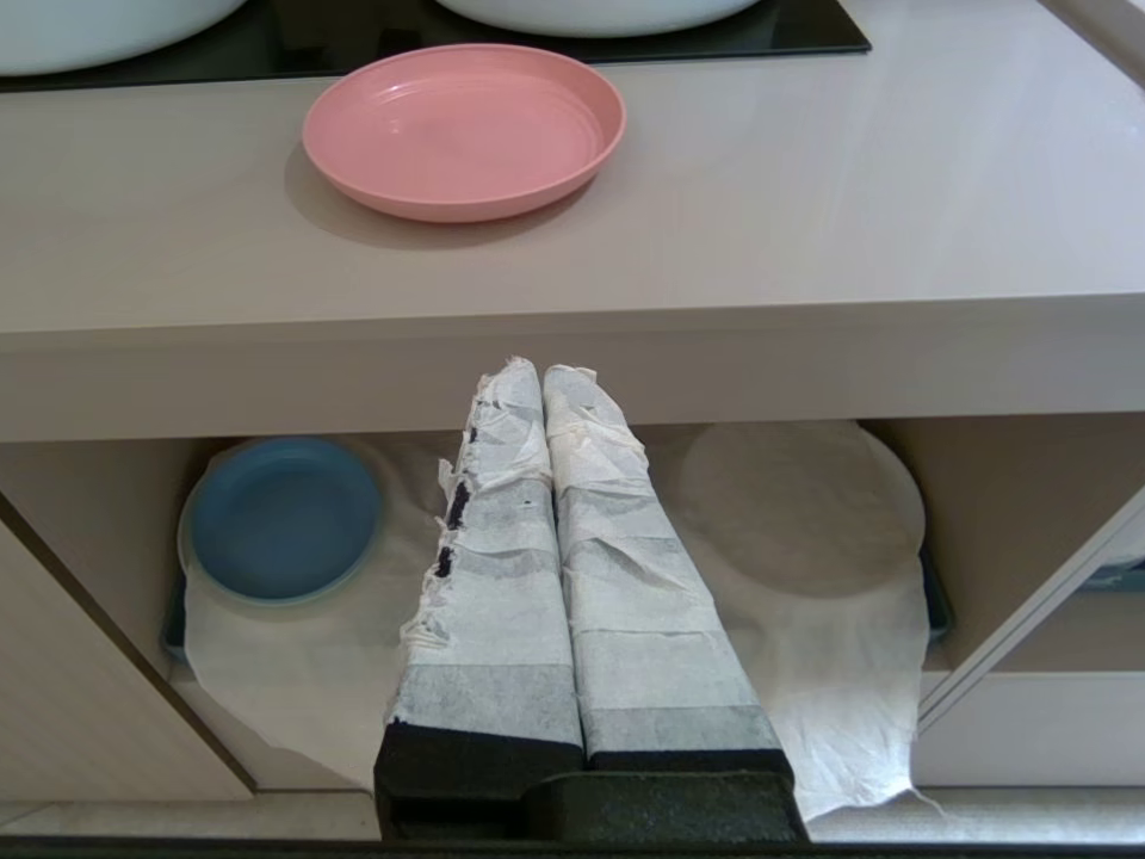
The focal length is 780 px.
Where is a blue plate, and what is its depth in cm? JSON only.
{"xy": [284, 520], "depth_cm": 83.0}
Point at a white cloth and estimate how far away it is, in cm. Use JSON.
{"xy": [308, 669], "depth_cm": 76.5}
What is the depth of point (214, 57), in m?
0.61
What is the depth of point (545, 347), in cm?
41.5
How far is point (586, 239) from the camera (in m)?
0.44
